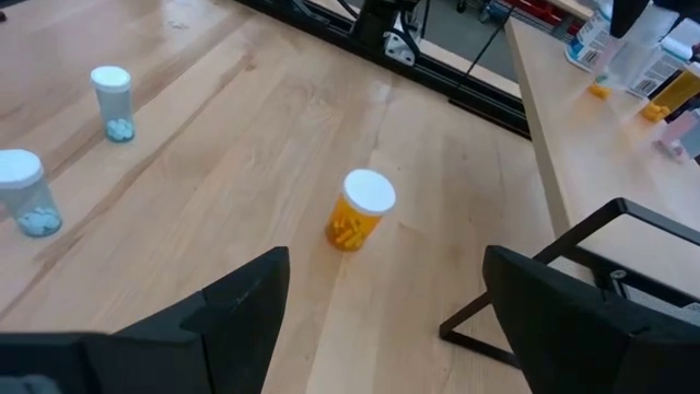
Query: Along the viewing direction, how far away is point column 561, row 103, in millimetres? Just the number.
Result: 329
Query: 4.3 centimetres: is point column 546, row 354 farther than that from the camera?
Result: yes
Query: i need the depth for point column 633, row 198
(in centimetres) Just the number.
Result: 25.7
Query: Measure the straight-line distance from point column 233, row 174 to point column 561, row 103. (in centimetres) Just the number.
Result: 31.6
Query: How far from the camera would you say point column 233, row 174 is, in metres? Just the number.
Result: 0.333
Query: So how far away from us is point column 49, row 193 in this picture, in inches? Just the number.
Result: 9.1
